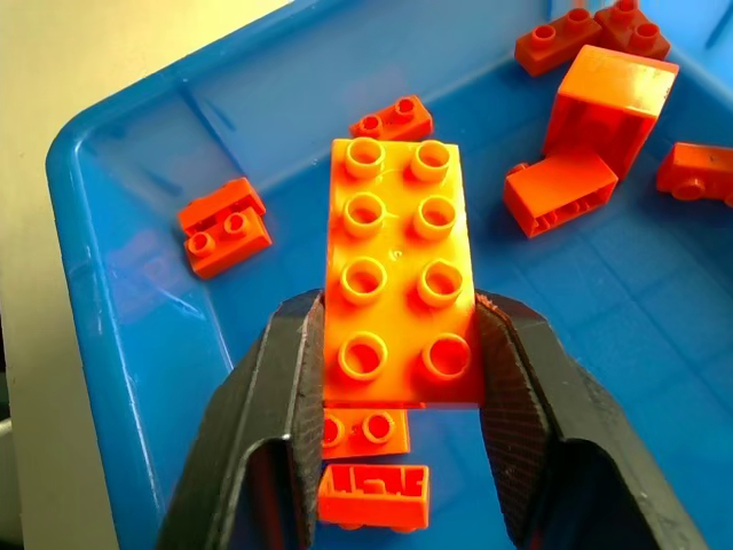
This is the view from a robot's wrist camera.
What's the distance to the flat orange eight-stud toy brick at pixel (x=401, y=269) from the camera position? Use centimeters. Somewhere near 9.4 cm.
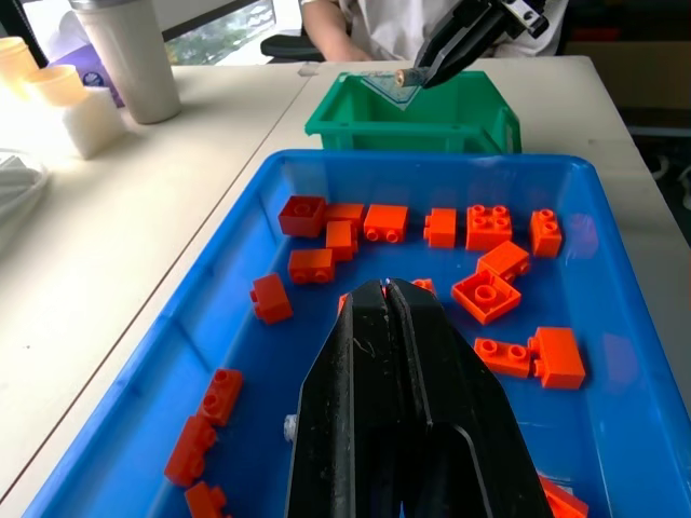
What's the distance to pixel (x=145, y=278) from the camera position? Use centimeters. Somewhere near 32.3 cm.
